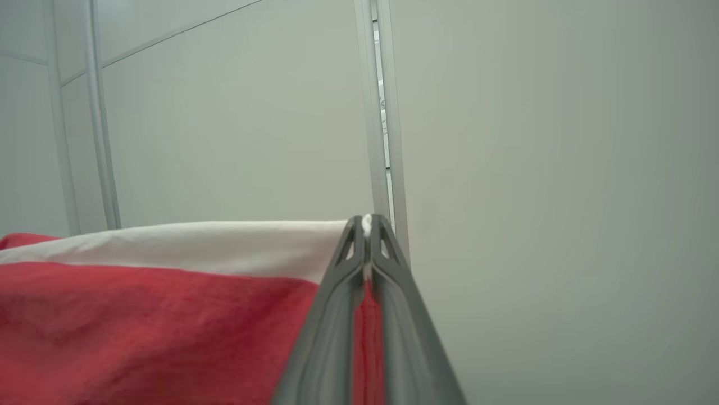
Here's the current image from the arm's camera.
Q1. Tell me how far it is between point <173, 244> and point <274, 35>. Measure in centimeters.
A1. 73.4 cm.

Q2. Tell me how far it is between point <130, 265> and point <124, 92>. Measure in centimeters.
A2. 107.8 cm.

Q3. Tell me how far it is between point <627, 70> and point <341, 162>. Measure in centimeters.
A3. 59.1 cm.

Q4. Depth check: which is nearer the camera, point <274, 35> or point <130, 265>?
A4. Point <130, 265>.

